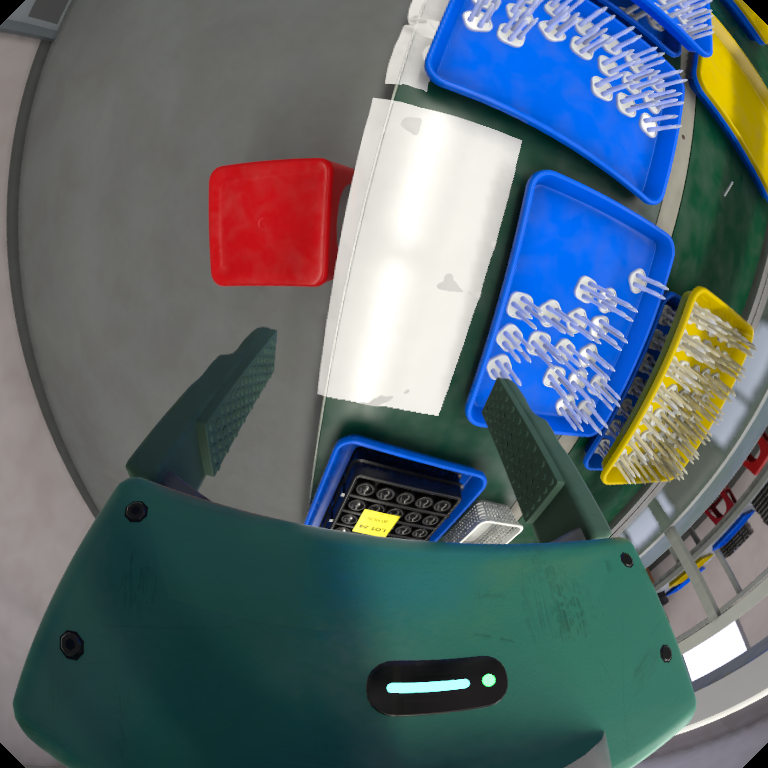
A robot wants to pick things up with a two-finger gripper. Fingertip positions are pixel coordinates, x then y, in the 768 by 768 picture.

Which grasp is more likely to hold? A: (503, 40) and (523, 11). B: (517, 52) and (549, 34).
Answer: A

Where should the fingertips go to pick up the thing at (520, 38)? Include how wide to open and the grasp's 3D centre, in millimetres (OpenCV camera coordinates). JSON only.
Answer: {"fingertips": [[498, 11], [534, 45]], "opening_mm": 59, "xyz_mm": [145, -390, 162]}

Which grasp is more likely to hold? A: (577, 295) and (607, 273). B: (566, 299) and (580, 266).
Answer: A

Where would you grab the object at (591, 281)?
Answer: [[590, 310], [603, 279]]

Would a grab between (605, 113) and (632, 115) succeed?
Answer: No

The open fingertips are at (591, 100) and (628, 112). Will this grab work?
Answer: No

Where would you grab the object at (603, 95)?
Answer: [[590, 70], [626, 94]]

